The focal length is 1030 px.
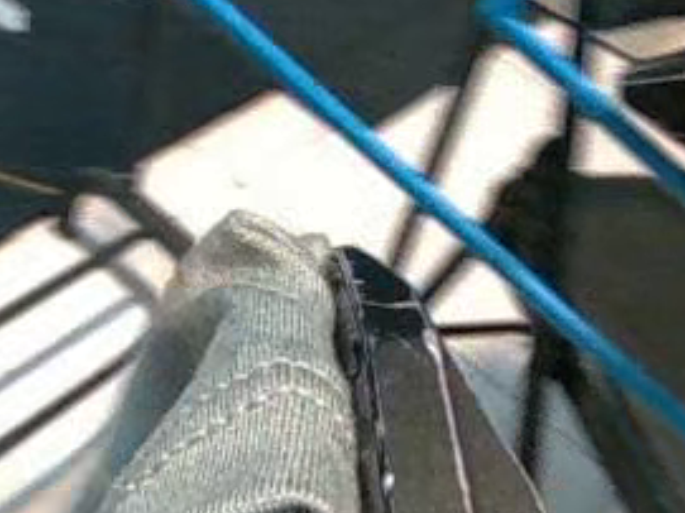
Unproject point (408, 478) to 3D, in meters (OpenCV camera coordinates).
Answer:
(0.005, 0.016, 0.078)

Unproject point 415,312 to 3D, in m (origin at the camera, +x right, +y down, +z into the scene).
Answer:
(0.007, 0.005, 0.102)

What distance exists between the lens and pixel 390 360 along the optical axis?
0.296 feet

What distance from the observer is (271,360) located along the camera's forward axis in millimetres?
82

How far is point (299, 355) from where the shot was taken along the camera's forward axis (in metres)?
0.084

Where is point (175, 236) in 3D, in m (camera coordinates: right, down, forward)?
(-0.166, -0.020, 1.020)

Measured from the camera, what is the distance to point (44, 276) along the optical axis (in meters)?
1.053

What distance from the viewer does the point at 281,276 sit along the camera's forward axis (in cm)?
9.9

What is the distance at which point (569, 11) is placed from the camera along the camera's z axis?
0.759 metres

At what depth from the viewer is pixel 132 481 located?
0.241ft

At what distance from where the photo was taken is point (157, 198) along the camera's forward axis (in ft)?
3.789

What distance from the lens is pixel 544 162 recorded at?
0.798 meters
